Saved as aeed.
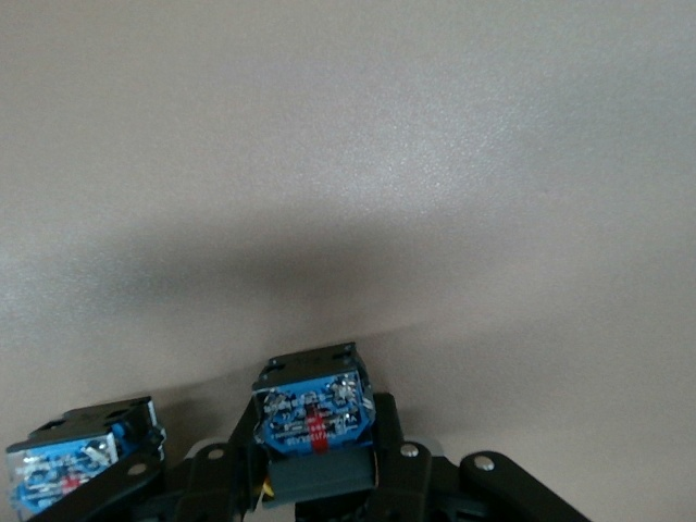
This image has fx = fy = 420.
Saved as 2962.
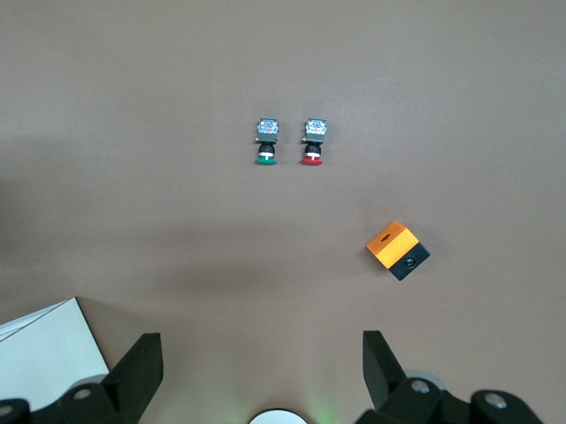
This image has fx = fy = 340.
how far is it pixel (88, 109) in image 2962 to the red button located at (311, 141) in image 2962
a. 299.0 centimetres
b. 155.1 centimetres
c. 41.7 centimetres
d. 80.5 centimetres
c. 41.7 centimetres
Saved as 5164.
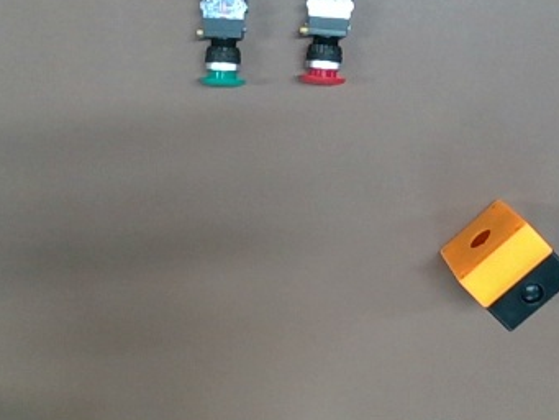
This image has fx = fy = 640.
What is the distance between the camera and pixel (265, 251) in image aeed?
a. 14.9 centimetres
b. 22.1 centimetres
a. 14.9 centimetres
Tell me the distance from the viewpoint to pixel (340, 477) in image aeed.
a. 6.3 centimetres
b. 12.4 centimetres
b. 12.4 centimetres
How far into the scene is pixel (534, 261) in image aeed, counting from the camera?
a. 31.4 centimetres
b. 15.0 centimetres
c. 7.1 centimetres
b. 15.0 centimetres
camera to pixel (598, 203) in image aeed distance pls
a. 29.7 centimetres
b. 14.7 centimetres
b. 14.7 centimetres
